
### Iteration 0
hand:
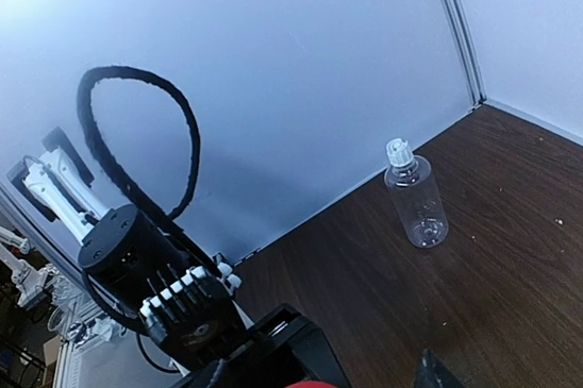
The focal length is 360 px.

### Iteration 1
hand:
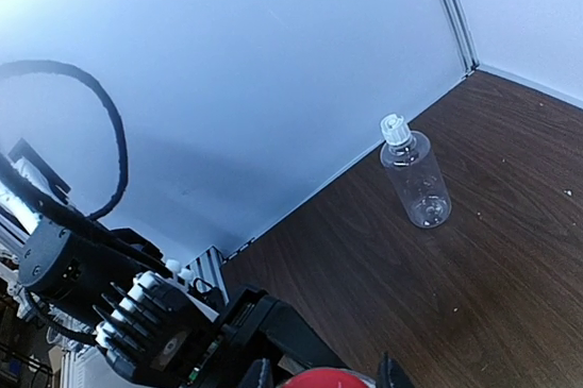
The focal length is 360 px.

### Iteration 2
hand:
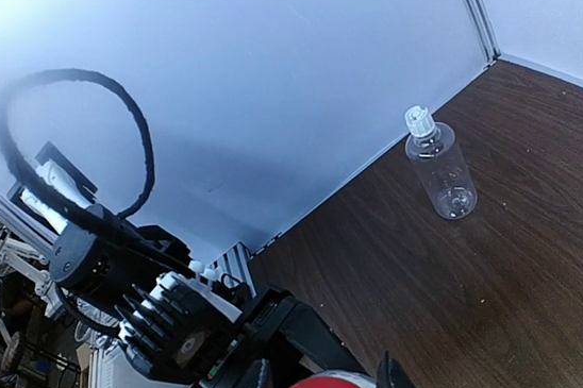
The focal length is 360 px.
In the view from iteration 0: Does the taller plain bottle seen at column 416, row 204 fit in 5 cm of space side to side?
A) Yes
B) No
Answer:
B)
